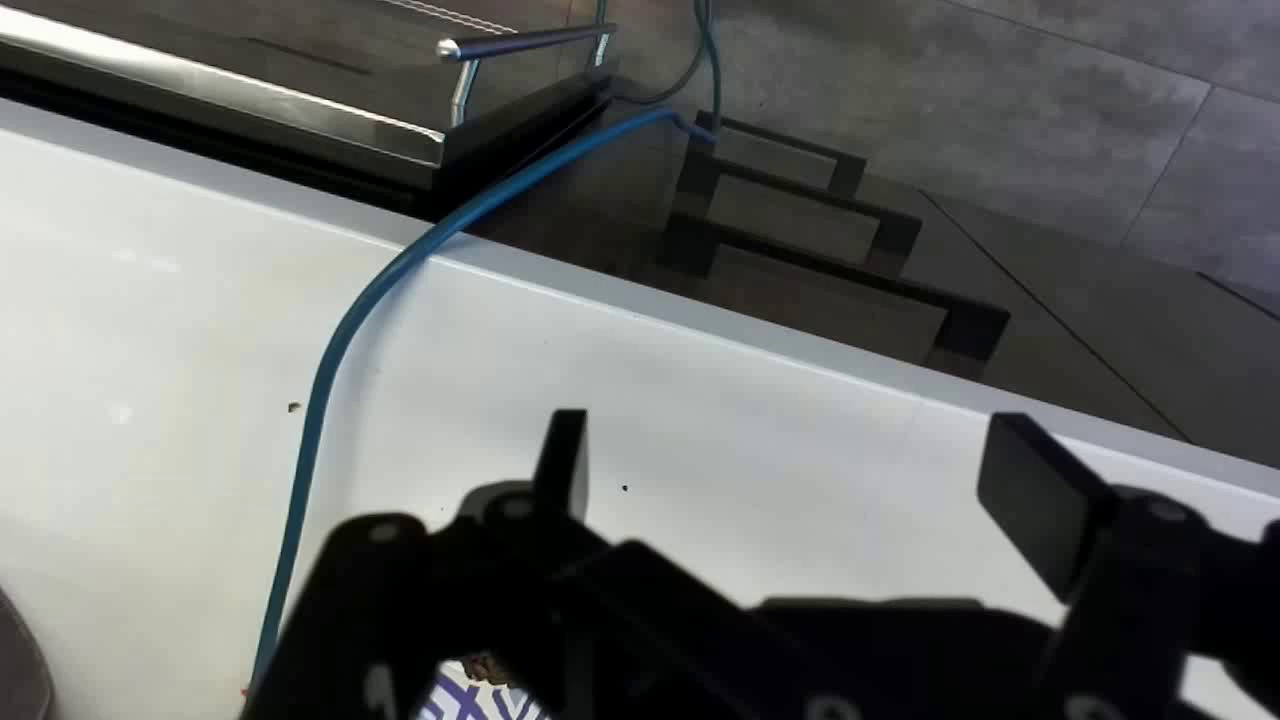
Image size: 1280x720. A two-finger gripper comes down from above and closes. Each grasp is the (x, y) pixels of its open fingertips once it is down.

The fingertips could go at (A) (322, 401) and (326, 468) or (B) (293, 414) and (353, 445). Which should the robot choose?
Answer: B

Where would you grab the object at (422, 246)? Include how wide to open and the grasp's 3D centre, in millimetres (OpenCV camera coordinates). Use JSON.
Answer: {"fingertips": [[298, 400], [357, 428]], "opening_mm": 33, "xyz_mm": [-164, 27, 381]}

